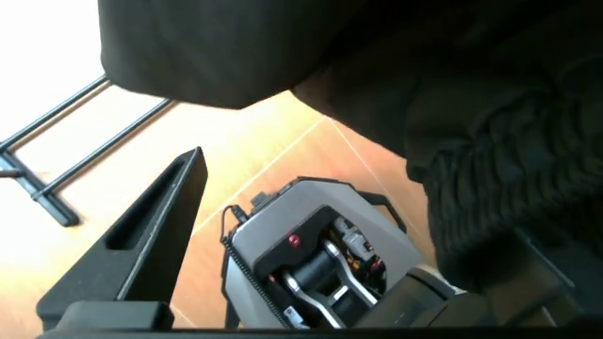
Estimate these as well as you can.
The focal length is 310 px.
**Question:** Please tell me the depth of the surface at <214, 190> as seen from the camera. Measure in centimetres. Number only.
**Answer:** 103.2

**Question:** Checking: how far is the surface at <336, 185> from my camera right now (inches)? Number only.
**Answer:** 35.4

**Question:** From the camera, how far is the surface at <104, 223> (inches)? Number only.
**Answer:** 37.1

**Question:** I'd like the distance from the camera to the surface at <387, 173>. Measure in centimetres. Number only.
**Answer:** 120.4

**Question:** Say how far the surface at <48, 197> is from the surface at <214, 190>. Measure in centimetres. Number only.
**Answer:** 46.9

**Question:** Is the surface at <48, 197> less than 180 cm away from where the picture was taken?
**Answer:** Yes.

